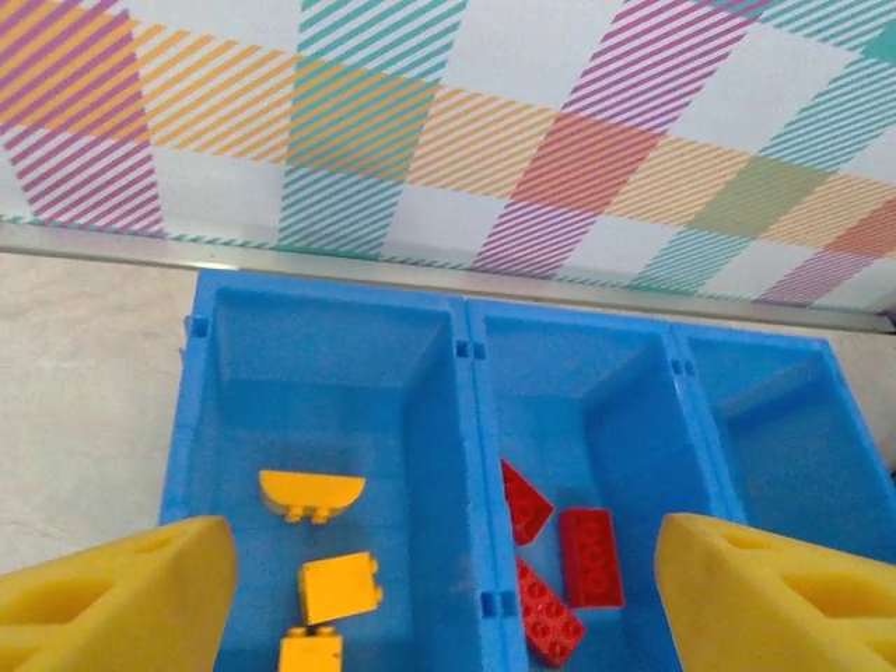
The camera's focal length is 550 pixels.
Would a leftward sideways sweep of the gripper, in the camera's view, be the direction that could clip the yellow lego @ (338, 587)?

yes

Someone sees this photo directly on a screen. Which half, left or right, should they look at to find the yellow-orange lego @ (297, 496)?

left

